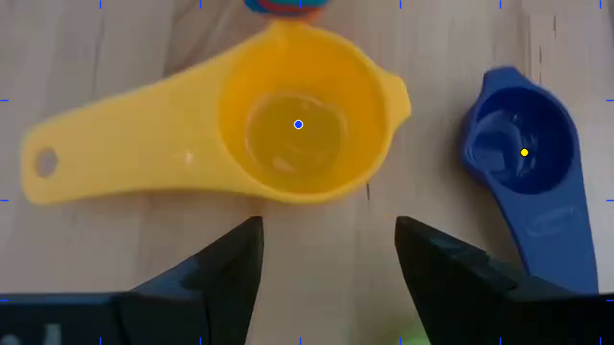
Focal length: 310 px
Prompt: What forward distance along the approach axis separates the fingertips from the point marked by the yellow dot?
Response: Something like 5.0 centimeters.

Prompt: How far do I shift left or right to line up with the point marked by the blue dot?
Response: Maybe 1.4 centimeters to the left.

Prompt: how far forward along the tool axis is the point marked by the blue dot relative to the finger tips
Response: The point marked by the blue dot: 4.4 centimeters.

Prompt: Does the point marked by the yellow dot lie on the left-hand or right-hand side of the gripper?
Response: Right.

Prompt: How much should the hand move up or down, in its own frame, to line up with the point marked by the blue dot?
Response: 2.7 centimeters up in the wrist view.

